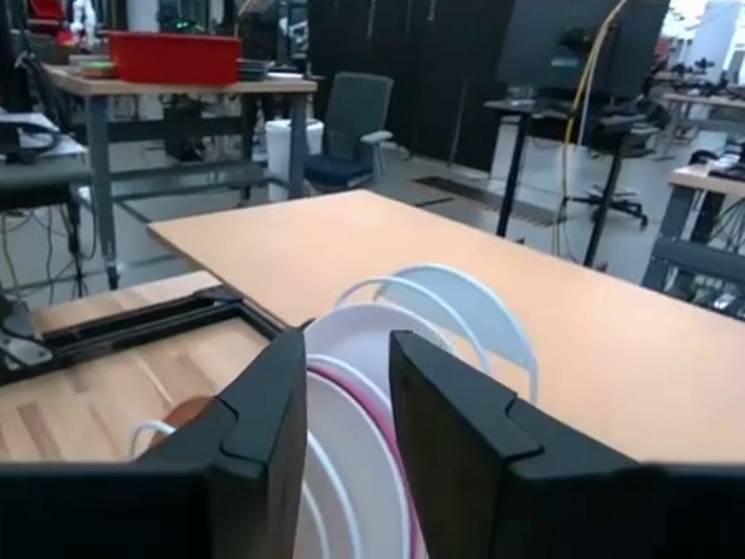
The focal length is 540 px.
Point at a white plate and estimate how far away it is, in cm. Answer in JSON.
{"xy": [347, 433], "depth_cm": 37.8}
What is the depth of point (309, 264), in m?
1.101
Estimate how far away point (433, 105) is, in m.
5.233
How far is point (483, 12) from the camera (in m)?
4.730
